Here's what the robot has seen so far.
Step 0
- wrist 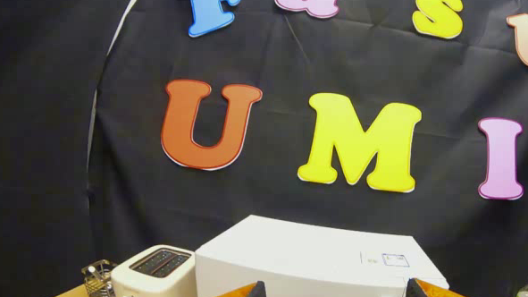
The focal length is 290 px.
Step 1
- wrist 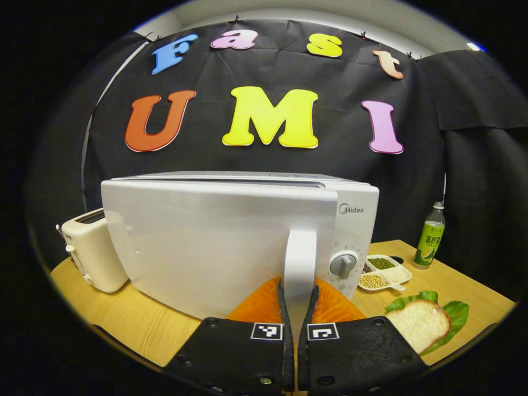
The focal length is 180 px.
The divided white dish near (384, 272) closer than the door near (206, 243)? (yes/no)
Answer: No
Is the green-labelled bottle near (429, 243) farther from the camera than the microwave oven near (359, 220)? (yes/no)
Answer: Yes
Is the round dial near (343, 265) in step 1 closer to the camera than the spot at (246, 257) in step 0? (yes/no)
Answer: Yes
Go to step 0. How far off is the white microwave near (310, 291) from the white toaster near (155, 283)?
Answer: 26.6 centimeters
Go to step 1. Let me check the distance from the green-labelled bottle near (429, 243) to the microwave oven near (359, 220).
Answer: 31.1 centimeters
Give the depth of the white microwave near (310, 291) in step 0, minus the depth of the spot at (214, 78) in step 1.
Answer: -18.2 centimeters
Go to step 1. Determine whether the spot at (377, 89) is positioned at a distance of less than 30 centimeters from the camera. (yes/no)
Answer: No
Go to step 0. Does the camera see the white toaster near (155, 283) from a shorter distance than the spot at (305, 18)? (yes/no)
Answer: Yes
